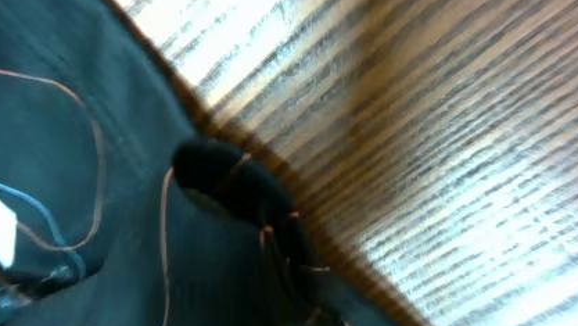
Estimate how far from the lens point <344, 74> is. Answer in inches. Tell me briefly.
The distance from the camera to point <344, 74> is 3.5 inches.
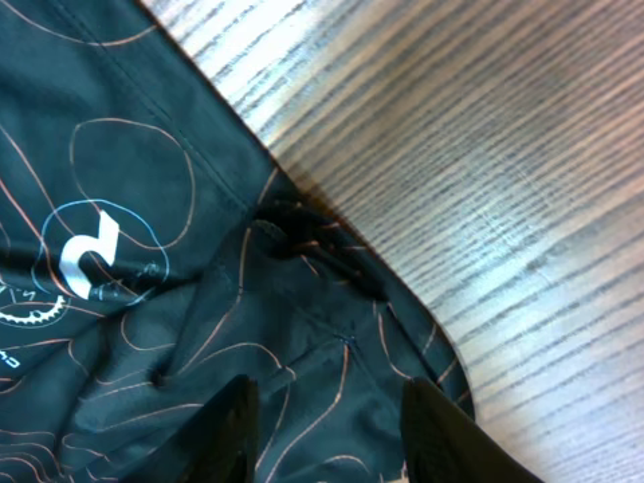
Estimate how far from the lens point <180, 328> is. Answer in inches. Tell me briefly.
The distance from the camera to point <180, 328> is 6.3 inches.
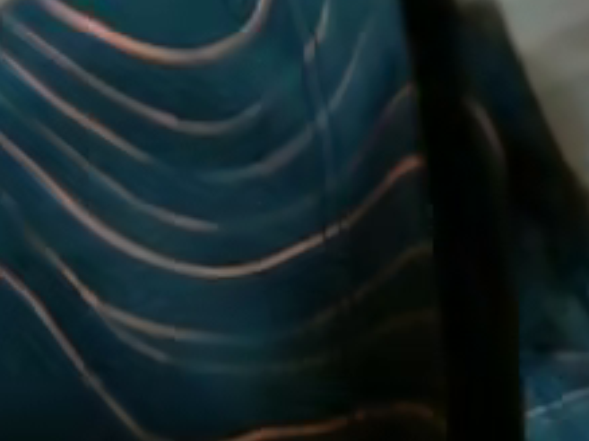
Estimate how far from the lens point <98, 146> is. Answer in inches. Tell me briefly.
The distance from the camera to point <98, 146> is 7.6 inches.
